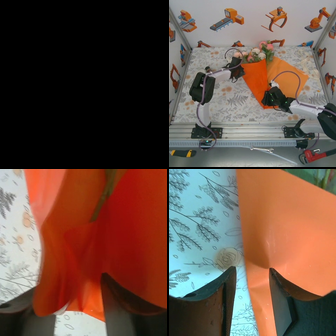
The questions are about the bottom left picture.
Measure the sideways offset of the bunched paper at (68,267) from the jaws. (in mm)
left 9 millimeters
